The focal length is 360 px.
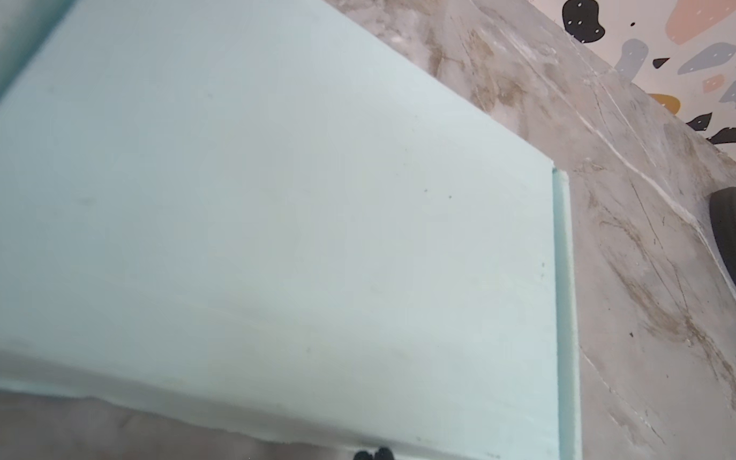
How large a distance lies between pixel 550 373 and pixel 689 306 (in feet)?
0.682

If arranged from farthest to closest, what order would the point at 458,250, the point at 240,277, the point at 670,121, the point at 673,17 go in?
the point at 670,121
the point at 673,17
the point at 458,250
the point at 240,277

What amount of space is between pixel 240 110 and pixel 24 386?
0.261ft

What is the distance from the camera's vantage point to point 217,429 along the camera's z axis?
0.311 feet

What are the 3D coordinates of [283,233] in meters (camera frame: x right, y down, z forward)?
(-0.022, 0.001, 0.093)

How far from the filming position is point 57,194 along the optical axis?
7.6cm

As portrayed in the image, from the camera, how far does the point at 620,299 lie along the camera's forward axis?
0.674ft

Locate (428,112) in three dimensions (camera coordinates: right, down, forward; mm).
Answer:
(22, -39, 134)

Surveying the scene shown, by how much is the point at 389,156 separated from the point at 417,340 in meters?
0.056

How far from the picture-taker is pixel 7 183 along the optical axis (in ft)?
0.239

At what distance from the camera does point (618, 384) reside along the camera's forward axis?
180mm

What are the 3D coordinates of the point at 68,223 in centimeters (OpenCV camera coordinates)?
(-6.0, -0.1, 7.4)

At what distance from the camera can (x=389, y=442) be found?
83 millimetres

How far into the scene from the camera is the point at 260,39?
11.3cm

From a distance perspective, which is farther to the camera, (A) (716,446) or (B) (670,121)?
(B) (670,121)

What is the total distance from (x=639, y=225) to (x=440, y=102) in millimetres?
197

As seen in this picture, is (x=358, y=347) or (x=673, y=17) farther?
(x=673, y=17)

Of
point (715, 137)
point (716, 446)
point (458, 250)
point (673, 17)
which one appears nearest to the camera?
point (458, 250)

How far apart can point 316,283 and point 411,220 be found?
0.124 ft

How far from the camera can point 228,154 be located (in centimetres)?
9.6

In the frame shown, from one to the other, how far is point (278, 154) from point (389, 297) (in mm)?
48

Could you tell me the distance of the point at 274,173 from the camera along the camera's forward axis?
100mm

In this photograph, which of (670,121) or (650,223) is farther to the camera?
(670,121)
